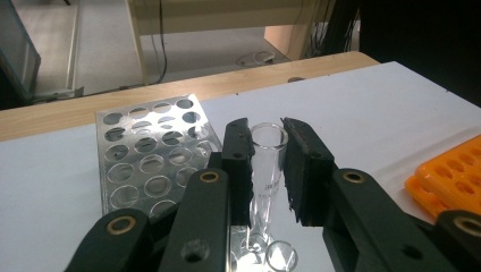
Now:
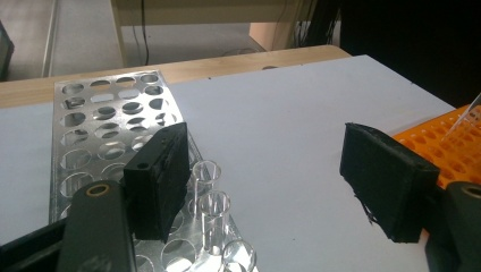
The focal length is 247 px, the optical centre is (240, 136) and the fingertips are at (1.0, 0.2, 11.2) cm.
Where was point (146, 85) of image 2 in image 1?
[183, 111]
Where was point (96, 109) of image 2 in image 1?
[138, 138]
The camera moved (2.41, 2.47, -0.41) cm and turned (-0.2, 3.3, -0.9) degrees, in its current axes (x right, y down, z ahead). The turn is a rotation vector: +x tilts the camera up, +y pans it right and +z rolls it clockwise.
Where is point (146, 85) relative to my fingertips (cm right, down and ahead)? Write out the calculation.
Same point in image 1: (183, 111)
Lens distortion: small
Without the rotation = (183, 111) rotated by (0.2, -3.3, 0.9) degrees = (168, 109)
Disparity in y = 109 − 85 = 24 px
Pixels from centre = 109 − 136 = -27 px
Depth = (focal length × move down − pixels from centre × move ahead) ÷ disparity = (247 × 2.47 − (-27) × (-0.41)) ÷ 24 = (610.09 − 11.07) ÷ 24 = 599.02 ÷ 24 = 25.0 cm
Right of the camera = (x − centre x) × depth ÷ focal length = (146 − 240) × 25.0 ÷ 247 = -9.5 cm
Down from the camera = (y − centre y) × depth ÷ focal length = (85 − 136) × 25.0 ÷ 247 = -5.2 cm
From the fingertips = (right, down, depth) − fingertips = (-9.5, -5.2, 25.0) − (1.0, 0.2, 11.2) = (-10.5, -5.4, 13.8) cm
Would the fingertips close on that exact spot? no
